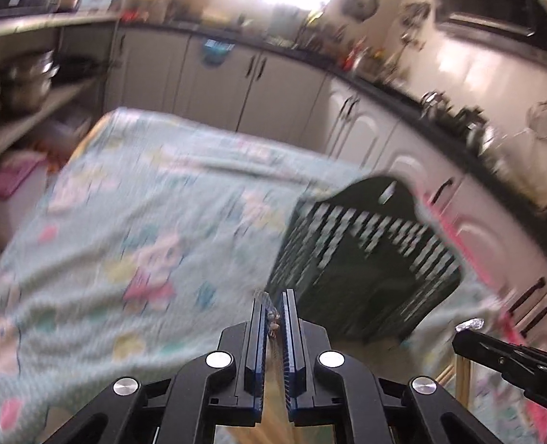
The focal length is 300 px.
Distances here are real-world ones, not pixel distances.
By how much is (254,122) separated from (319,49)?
797 millimetres

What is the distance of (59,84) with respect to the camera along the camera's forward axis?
99.8 cm

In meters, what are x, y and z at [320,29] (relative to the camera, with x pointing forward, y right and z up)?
(1.822, 0.348, 1.415)

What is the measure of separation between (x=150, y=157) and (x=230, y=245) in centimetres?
22.4

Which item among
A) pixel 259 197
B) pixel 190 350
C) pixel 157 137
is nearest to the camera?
pixel 190 350

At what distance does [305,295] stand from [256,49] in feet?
5.324

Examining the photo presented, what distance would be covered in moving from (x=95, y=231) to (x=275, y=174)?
330 millimetres

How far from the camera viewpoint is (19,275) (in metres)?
0.208

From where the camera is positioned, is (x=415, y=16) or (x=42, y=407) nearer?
(x=42, y=407)

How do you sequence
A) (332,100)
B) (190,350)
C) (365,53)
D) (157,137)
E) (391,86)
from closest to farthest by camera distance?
(190,350) < (157,137) < (391,86) < (332,100) < (365,53)

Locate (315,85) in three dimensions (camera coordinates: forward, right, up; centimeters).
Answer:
(165.6, 25.7, 82.8)

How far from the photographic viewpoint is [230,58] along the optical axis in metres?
1.474

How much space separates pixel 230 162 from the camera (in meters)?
0.515

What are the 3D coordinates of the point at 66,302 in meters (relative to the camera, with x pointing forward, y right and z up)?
(0.215, -0.189, -0.072)

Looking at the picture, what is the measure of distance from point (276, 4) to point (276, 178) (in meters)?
1.952

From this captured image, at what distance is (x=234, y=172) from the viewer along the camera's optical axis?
1.627 feet

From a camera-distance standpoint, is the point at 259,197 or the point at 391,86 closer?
the point at 259,197

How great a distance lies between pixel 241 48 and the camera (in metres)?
1.450

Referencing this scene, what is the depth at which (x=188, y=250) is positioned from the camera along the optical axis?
324 millimetres

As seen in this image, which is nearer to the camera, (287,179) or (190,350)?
(190,350)

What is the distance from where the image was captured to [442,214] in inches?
29.63

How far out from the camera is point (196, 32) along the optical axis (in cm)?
134.5

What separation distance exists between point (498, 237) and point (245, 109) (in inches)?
59.48
